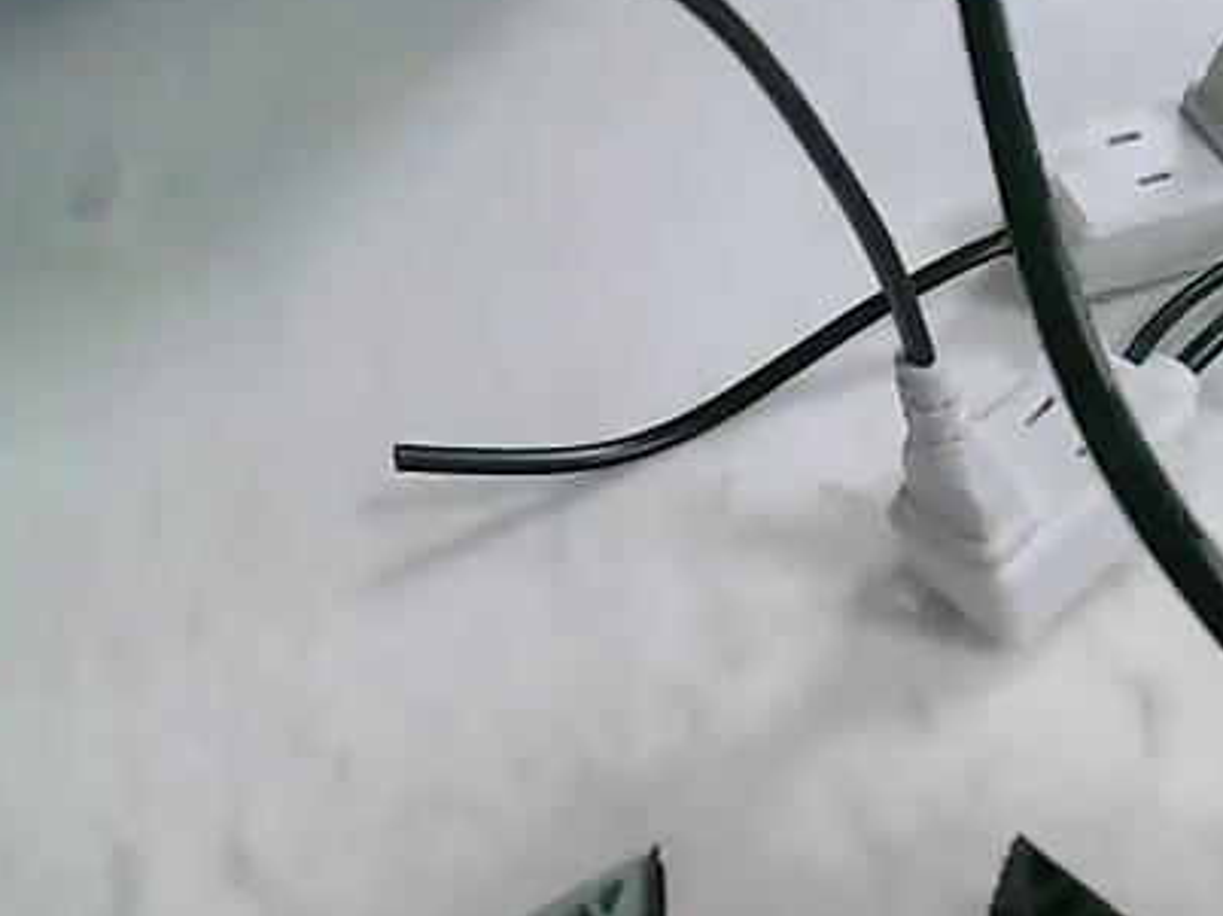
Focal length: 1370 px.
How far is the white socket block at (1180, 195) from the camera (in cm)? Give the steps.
Actual span ≈ 3.2 cm
Edge pixels: (1159, 105), (1198, 267)
Apparent span = √((1198 − 1159)² + (267 − 105)²) = 167 px
Depth = focal length × actual span ÷ apparent span = 1370 × 3.2 ÷ 167 = 26.3 cm
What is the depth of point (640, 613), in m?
0.248
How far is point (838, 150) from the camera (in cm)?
30.0
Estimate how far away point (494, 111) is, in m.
0.332
